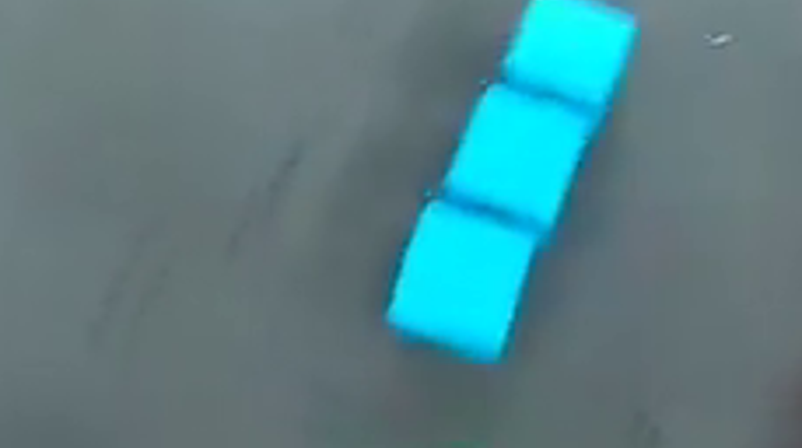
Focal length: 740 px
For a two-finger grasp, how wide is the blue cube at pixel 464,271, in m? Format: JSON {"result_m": 0.030}
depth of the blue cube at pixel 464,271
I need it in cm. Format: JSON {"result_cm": 18.8}
